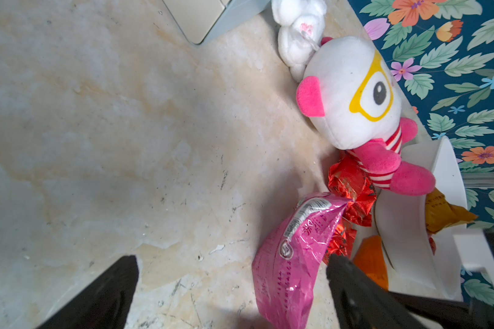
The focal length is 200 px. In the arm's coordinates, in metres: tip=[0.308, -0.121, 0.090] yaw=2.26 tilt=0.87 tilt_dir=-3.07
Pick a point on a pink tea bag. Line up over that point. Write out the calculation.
Pink tea bag: pixel (287, 258)
Where the gripper would land: (180, 237)
Offset right in the picture ≈ 0.073 m
Offset up in the picture ≈ -0.016 m
Picture right, in the arm's axes = (cos(yaw), sin(yaw)) = (cos(2.26), sin(2.26)) = (-0.636, 0.772)
Picture up, in the arm's axes = (-sin(yaw), cos(yaw)) = (-0.772, -0.636)
Move = offset right * picture right + offset up * picture up = 0.073 * (-0.636, 0.772) + (-0.016) * (-0.772, -0.636) = (-0.034, 0.067) m
Target = tip + move = (0.308, -0.121) + (-0.034, 0.067) = (0.274, -0.054) m
Length of the move = sqrt((-0.034)^2 + 0.067^2) = 0.075 m
Already lined up (within 0.02 m)? 0.075 >= 0.02, so no
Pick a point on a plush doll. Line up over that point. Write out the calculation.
Plush doll: pixel (348, 97)
Where the gripper would land: (180, 237)
Offset right in the picture ≈ 0.127 m
Offset up in the picture ≈ 0.113 m
Picture right, in the arm's axes = (cos(yaw), sin(yaw)) = (cos(2.26), sin(2.26)) = (-0.636, 0.772)
Picture up, in the arm's axes = (-sin(yaw), cos(yaw)) = (-0.772, -0.636)
Move = offset right * picture right + offset up * picture up = 0.127 * (-0.636, 0.772) + 0.113 * (-0.772, -0.636) = (-0.168, 0.026) m
Target = tip + move = (0.308, -0.121) + (-0.168, 0.026) = (0.140, -0.095) m
Length of the move = sqrt((-0.168)^2 + 0.026^2) = 0.170 m
Already lined up (within 0.02 m)? 0.170 >= 0.02, so no
